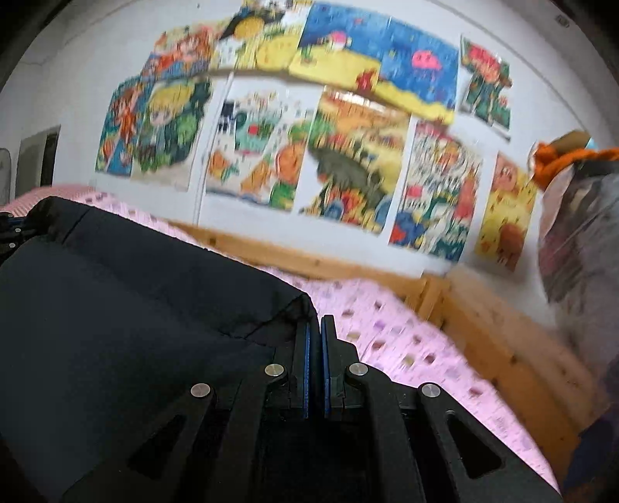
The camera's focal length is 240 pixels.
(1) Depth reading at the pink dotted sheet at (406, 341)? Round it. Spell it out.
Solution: thirty-one centimetres
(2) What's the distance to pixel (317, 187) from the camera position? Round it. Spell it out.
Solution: sixty centimetres
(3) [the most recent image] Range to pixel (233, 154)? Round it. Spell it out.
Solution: fifty-eight centimetres
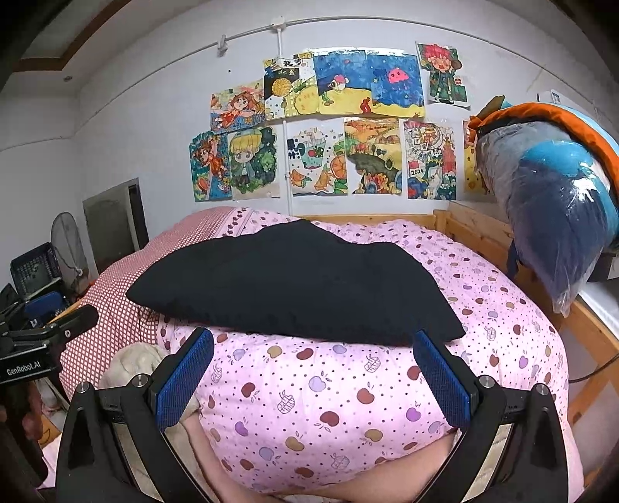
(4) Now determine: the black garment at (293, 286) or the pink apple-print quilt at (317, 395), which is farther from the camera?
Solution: the black garment
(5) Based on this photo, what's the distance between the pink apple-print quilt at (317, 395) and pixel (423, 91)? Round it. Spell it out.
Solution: one hundred twenty-one centimetres
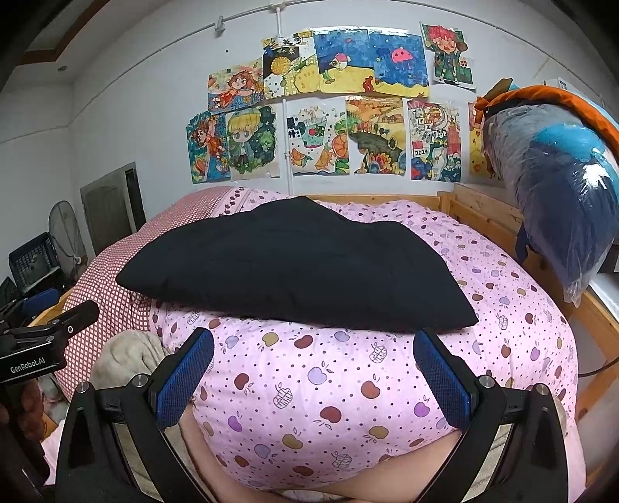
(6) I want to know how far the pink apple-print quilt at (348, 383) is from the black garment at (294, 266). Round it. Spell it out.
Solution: fourteen centimetres
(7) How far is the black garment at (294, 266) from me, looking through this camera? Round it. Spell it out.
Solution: twenty-seven centimetres
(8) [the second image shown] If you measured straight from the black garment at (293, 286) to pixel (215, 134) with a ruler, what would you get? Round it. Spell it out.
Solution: one hundred ten centimetres
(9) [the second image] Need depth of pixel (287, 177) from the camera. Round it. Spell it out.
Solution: one hundred six centimetres
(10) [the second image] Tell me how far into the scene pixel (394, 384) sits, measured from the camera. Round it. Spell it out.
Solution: twenty-four centimetres
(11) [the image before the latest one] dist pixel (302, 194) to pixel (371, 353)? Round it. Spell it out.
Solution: ninety-two centimetres
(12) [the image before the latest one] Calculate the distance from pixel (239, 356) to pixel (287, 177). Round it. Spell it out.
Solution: ninety-four centimetres
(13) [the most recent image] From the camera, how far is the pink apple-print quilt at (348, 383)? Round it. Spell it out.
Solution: twenty-one centimetres
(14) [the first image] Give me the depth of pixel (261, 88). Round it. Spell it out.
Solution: fifty-two centimetres
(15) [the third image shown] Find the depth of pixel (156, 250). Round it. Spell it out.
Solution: thirty-four centimetres
